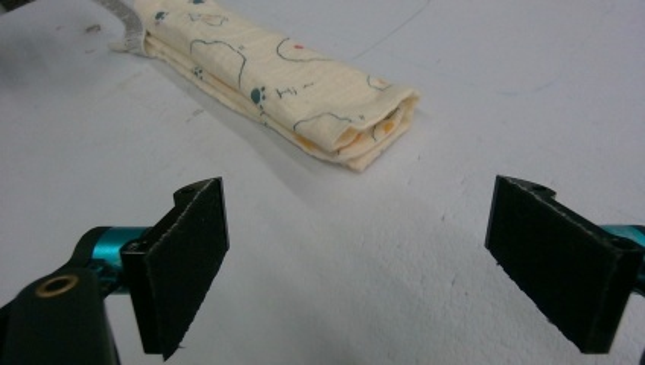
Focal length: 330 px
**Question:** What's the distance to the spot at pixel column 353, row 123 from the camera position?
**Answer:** Approx. 17.3 cm

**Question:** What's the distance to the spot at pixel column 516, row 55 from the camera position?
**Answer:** Approx. 24.2 cm

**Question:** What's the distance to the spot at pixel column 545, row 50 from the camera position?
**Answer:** Approx. 24.1 cm

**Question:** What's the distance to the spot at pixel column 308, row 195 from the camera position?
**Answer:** Approx. 18.7 cm

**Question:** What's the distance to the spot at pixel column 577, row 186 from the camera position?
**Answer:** Approx. 16.8 cm

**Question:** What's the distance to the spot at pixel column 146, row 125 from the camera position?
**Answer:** Approx. 24.7 cm

